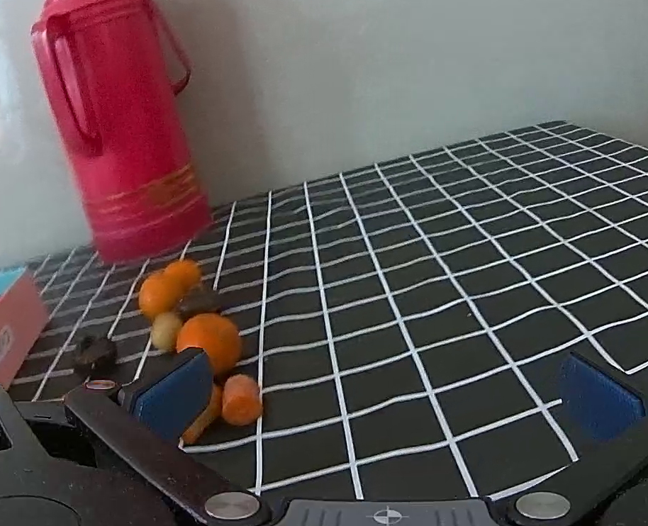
Q: Looking at this photo, what's the depth of the point at (116, 230), in centimeters?
A: 55.1 cm.
Q: Next, the distance between the point at (348, 4) and the point at (198, 232). [centimeters]
A: 33.9 cm.
Q: Report the depth value at the point at (351, 318). [centimeters]
A: 35.3 cm.
Q: quick q: the point at (130, 137) farther from cam than the point at (230, 217)?
A: No.
Q: How far away does the point at (348, 4) sit from the point where this was shot, in centimeters?
A: 61.7 cm.
